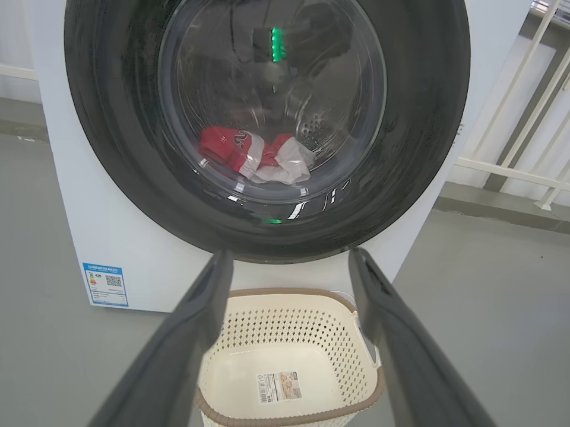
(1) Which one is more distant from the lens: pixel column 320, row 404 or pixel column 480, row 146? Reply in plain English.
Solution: Pixel column 480, row 146 is farther.
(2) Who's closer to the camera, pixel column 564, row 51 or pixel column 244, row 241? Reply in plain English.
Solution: That's pixel column 244, row 241.
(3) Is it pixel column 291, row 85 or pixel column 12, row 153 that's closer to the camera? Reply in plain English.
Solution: Closer: pixel column 291, row 85
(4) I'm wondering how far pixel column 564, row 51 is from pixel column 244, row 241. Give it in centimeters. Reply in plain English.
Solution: Around 138.7 cm, point to point.
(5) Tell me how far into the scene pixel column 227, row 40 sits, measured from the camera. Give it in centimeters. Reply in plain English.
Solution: Roughly 35.9 cm from the viewpoint.
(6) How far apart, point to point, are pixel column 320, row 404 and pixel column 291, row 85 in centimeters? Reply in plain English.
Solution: Just about 52.1 cm.
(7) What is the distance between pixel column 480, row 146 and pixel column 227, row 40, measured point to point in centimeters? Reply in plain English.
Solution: 126.8 cm
